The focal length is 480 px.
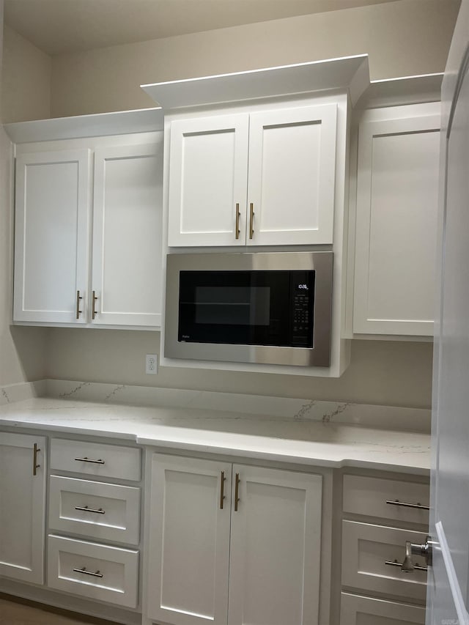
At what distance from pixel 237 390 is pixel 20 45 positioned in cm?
225

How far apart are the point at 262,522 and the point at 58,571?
1044 millimetres

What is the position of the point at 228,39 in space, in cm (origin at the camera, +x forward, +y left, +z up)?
(253, 3, 144)

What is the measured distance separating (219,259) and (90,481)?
1.14 metres

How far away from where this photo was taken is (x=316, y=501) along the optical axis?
5.80 feet

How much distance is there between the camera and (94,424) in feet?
7.14

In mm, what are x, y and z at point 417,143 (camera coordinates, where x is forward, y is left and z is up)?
(1939, -737, 679)

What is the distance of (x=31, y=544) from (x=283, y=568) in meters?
1.21

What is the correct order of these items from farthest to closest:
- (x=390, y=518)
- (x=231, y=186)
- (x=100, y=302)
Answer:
(x=100, y=302) → (x=231, y=186) → (x=390, y=518)

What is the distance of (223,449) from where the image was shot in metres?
1.86

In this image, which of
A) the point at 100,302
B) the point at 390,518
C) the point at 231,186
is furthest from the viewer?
the point at 100,302

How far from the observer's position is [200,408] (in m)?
2.55

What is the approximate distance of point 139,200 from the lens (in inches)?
93.4

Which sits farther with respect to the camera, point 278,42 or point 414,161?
point 278,42

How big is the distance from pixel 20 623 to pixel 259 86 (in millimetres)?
2550

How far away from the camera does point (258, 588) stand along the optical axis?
1838mm

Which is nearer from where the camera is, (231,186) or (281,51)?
(231,186)

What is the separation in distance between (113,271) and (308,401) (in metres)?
1.17

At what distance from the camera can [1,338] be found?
8.44 ft

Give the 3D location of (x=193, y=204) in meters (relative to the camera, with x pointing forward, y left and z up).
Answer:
(2.10, 0.18, 0.47)

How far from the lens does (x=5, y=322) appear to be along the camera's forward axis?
259 cm

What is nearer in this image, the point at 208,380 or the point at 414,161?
the point at 414,161

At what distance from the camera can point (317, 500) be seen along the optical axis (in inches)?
69.5
